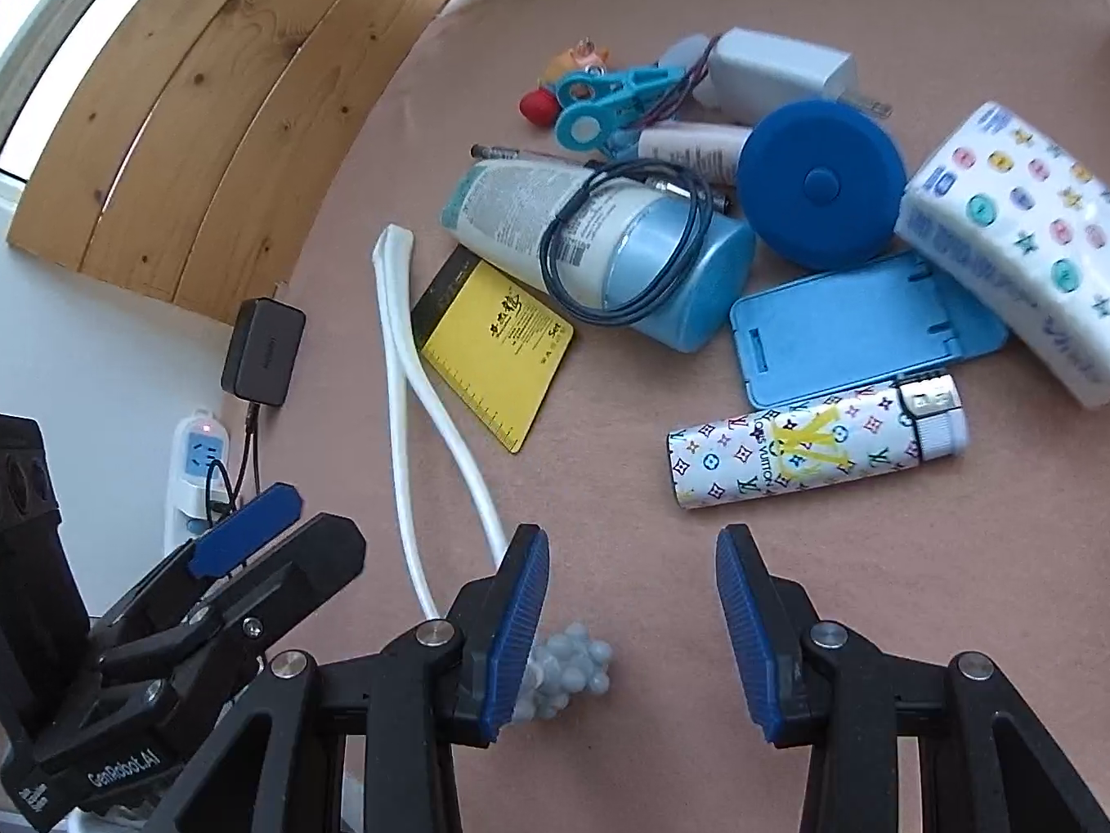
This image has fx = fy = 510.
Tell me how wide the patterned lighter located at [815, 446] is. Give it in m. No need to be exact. Probably around 0.02 m.
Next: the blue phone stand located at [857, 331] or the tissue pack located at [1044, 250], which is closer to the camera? The tissue pack is the nearer one.
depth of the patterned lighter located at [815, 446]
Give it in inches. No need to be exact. Roughly 5 in.
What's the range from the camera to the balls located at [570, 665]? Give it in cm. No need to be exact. Maybe 13 cm.
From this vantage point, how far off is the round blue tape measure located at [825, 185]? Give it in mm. The camera is 119 mm from the round blue tape measure located at [825, 185].
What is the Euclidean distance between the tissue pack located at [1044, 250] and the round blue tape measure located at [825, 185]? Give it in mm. It comes to 61 mm.
